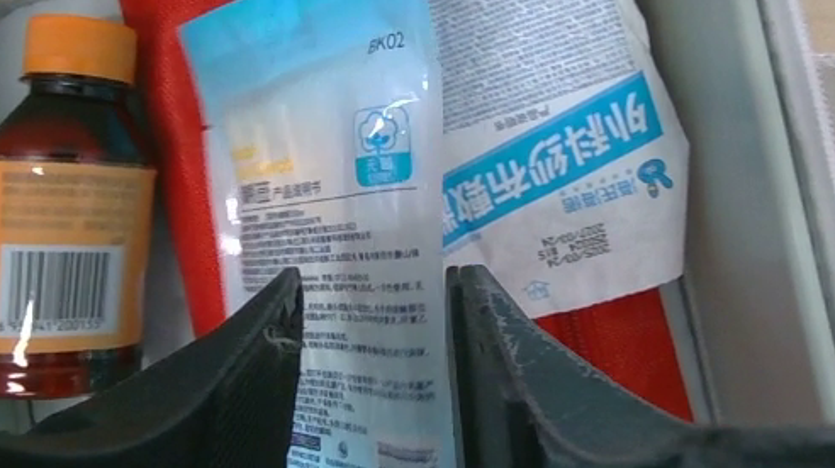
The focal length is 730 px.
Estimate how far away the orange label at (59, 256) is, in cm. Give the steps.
Physical span ~ 4.7 cm
Endpoints: (51, 351), (68, 163)
Span in the image = sqrt((68 - 51)**2 + (351 - 163)**2) = 189 px
Distance from the camera = focal length * physical span / span in the image = 730 * 4.7 / 189 = 18.2 cm
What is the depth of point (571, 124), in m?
0.185
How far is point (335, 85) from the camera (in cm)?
17.6
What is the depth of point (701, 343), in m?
0.207
